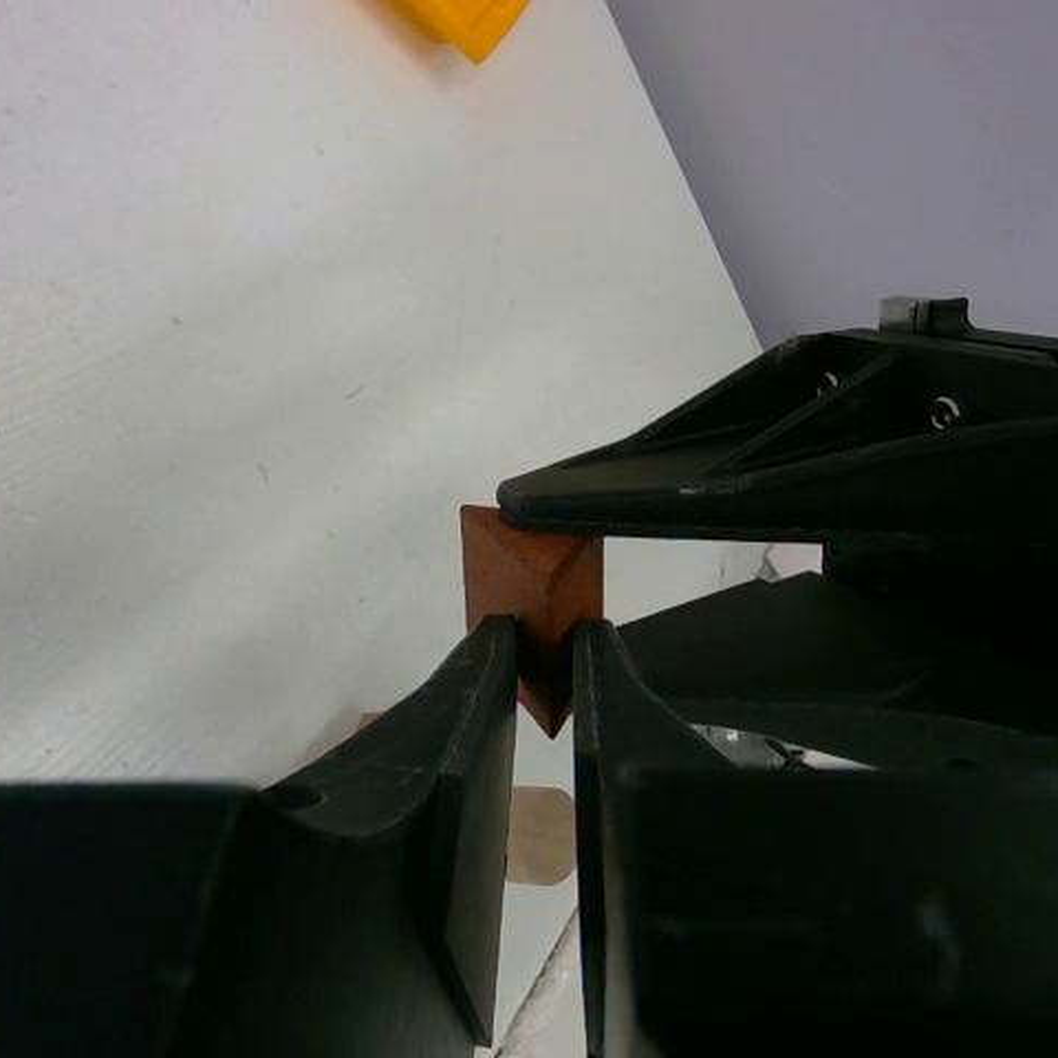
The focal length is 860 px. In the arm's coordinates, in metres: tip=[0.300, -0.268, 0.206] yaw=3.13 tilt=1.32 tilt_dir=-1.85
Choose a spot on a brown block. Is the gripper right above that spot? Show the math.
Brown block: pixel (543, 578)
Going straight down, the gripper lands at: (537, 677)
Error right in the picture ≈ -0.006 m
Error up in the picture ≈ 0.015 m
Picture right, in the arm's axes = (cos(yaw), sin(yaw)) = (cos(3.13), sin(3.13)) = (-1.000, 0.012)
Picture up, in the arm's axes = (-sin(yaw), cos(yaw)) = (-0.012, -1.000)
Move = error right × picture right + error up × picture up = -0.006 × (-1.000, 0.012) + 0.015 × (-0.012, -1.000) = (0.006, -0.015) m
Goal = tip + move = (0.300, -0.268) + (0.006, -0.015) = (0.306, -0.283) m
Length of the move = √(0.006² + (-0.015)²) = 0.016 m
Lined up (within 0.02 m)? 0.016 < 0.02, so yes
